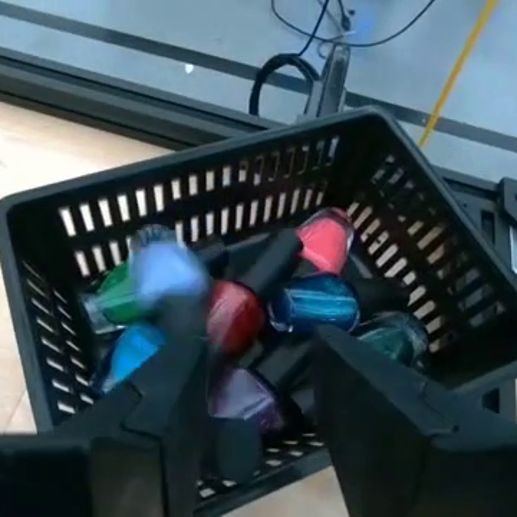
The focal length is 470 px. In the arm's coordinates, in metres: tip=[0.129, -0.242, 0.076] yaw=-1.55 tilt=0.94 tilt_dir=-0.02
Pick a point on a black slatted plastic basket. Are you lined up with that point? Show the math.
Black slatted plastic basket: pixel (441, 259)
Going straight down, the gripper lands at: (235, 408)
Gap right in the image ≈ 0.079 m
Gap up in the image ≈ 0.052 m
Image right, in the arm's axes = (cos(yaw), sin(yaw)) = (cos(-1.55), sin(-1.55)) = (0.021, -1.000)
Image up, in the arm's axes = (-sin(yaw), cos(yaw)) = (1.000, 0.021)
Move = gap right × image right + gap up × image up = 0.079 × (0.021, -1.000) + 0.052 × (1.000, 0.021) = (0.054, -0.078) m
New position = tip + move = (0.129, -0.242) + (0.054, -0.078) = (0.183, -0.320) m
Distance to move = √(0.054² + (-0.078)²) = 0.095 m
Lined up (within 0.02 m)? 0.095 ≥ 0.02, so no
